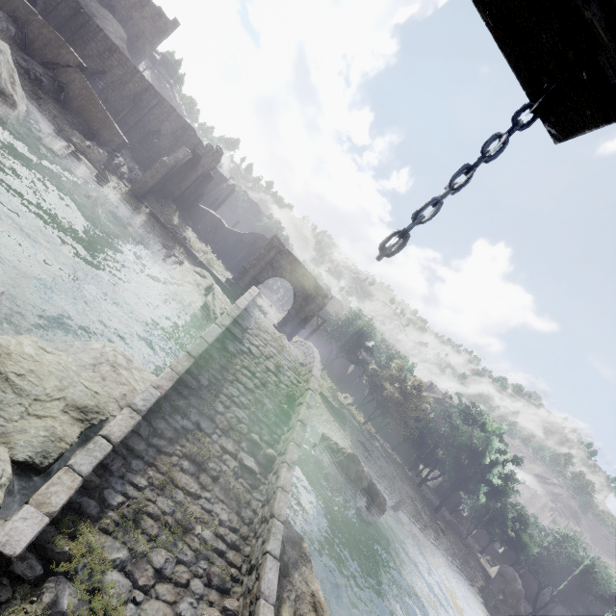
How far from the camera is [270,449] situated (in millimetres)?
8492

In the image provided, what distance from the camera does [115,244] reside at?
734 inches

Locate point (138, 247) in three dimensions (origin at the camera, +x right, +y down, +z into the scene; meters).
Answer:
(-11.35, -4.02, 20.58)

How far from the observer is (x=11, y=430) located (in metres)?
4.62

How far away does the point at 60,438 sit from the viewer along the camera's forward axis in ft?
16.9

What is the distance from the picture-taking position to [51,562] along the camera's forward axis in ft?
12.8

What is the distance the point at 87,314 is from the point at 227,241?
26.9m

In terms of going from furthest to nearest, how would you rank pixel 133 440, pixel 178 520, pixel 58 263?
pixel 58 263 > pixel 133 440 > pixel 178 520

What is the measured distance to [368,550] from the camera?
16.4 metres

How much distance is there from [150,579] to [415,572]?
2326cm

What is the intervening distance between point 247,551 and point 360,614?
8.77 metres

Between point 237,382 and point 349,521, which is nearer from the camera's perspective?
point 237,382

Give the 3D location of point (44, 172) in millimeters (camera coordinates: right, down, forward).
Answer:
(-15264, -7841, 17859)

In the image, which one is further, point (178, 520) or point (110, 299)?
point (110, 299)

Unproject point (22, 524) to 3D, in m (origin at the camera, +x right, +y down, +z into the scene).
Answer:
(-3.14, 2.37, 3.38)

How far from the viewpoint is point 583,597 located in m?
36.4

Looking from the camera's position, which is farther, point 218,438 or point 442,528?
point 442,528

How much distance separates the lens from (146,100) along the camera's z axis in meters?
33.1

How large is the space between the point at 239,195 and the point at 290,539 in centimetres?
6878

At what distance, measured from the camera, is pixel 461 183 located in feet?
2.70

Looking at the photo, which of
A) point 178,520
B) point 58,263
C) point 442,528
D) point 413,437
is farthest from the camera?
point 413,437

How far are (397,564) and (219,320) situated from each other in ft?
67.1

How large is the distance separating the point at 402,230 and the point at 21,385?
6.76 meters
